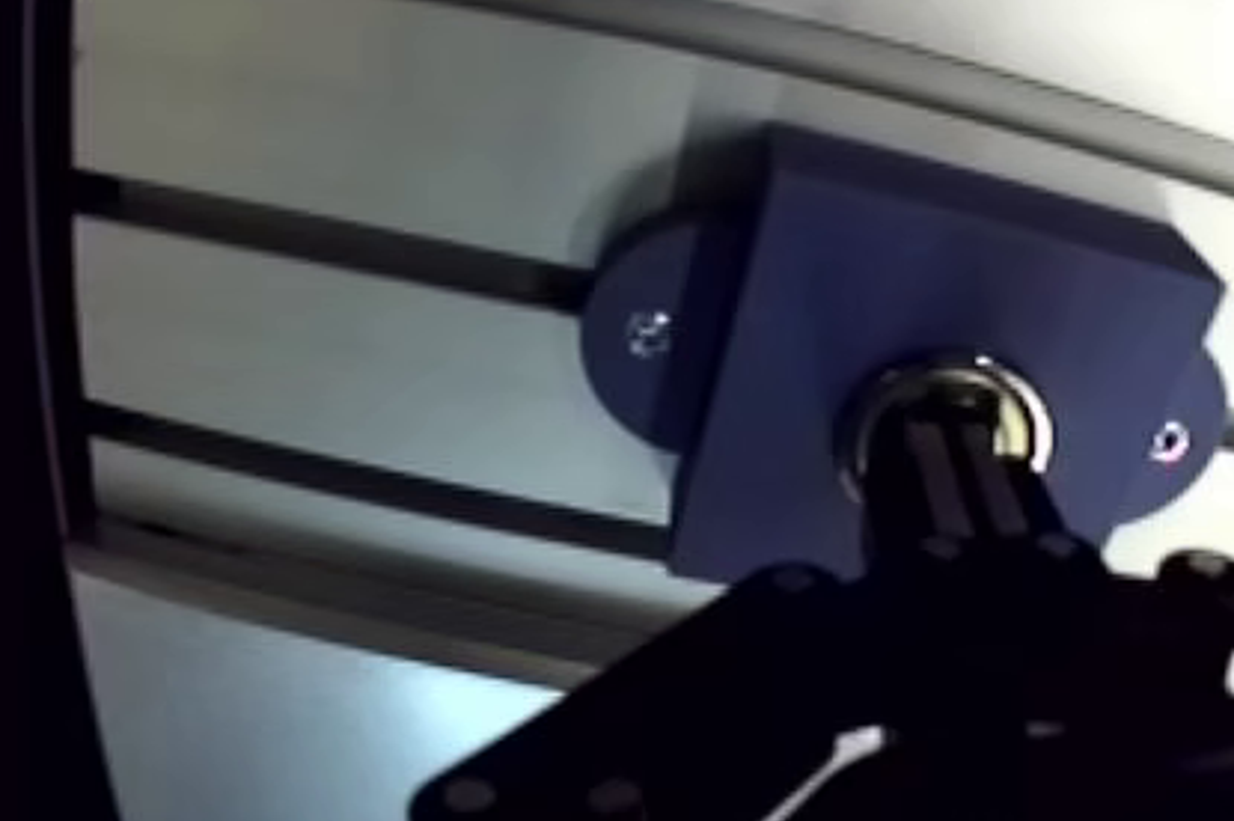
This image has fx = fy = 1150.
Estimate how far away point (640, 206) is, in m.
0.188
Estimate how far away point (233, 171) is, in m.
0.182
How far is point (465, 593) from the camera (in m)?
0.228
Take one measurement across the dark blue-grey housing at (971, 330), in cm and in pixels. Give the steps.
Physical span: about 10.6 cm
Edge pixels: (585, 372), (1221, 303)
Apparent span = sqrt((1221 - 585)^2 + (372 - 303)^2) = 640 px
